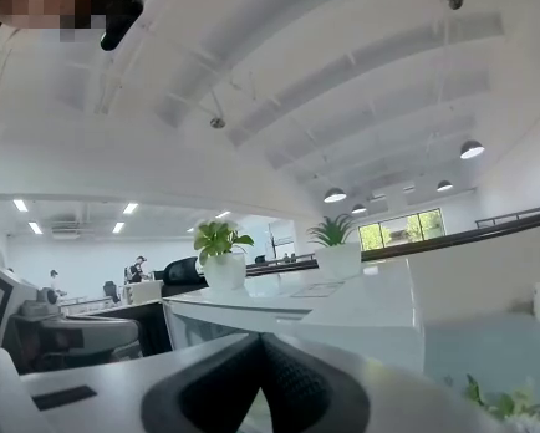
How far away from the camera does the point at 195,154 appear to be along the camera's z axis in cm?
332.1

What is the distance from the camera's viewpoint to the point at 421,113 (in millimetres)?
2940

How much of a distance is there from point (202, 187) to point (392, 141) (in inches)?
163.53

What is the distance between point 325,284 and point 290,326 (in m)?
0.094

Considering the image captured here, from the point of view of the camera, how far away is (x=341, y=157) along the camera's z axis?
437.0cm

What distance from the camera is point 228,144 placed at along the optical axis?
395.1cm

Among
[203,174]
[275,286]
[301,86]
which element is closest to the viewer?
[275,286]

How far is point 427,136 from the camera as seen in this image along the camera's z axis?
337.2 centimetres

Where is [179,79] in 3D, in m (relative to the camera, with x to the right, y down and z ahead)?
(-1.220, -1.954, 2.207)

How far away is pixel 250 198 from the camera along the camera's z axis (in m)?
4.251

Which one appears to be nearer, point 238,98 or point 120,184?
point 120,184

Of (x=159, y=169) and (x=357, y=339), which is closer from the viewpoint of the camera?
(x=357, y=339)

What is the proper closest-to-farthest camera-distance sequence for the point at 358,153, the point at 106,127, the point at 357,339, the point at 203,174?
the point at 357,339, the point at 106,127, the point at 203,174, the point at 358,153

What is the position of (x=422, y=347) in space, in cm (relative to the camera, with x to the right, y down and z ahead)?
(9.1, 7.3, 7.6)

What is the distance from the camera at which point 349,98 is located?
3.008 m

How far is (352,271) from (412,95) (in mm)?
4157

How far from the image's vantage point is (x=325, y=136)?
12.672ft

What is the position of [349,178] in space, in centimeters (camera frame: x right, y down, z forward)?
(215.8, -107.4, 496.7)

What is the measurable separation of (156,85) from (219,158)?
1.817 meters

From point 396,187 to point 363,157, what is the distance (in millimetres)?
1535

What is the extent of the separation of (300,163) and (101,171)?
401.4 cm

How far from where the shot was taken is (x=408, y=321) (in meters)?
0.088

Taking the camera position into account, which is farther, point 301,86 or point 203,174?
point 203,174
